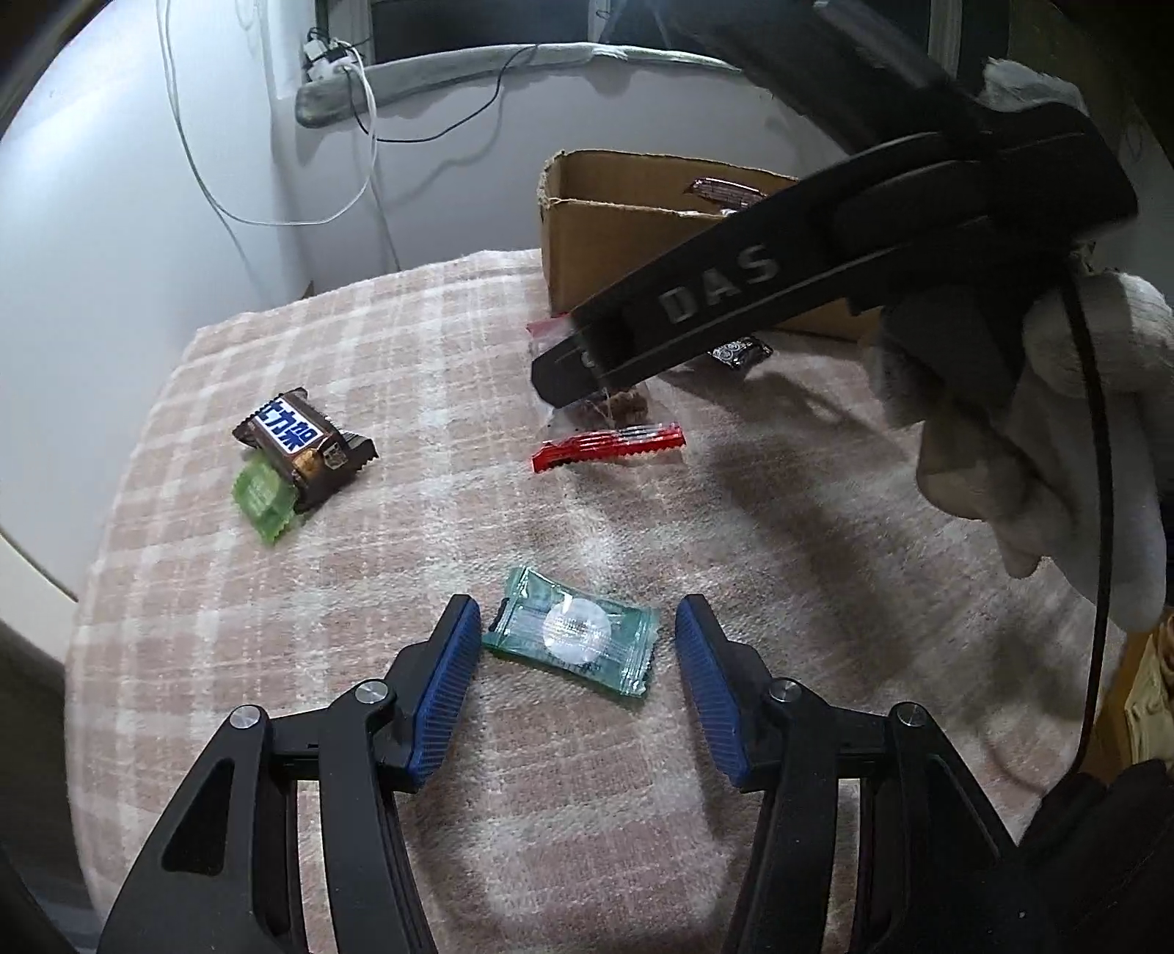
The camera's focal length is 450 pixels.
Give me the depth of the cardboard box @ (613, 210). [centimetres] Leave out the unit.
17.7
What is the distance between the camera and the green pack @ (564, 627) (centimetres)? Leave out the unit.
11.7
